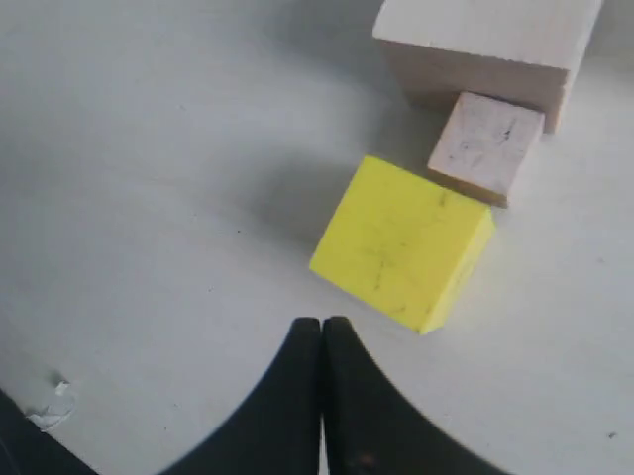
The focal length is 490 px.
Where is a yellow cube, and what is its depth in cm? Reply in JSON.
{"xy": [403, 241], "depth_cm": 21.2}
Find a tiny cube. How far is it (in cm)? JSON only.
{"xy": [489, 134], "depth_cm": 22.4}
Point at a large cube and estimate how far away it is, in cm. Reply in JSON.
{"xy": [516, 51], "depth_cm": 18.4}
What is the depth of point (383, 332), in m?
0.271
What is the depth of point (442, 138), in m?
0.232
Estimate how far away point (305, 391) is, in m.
0.084
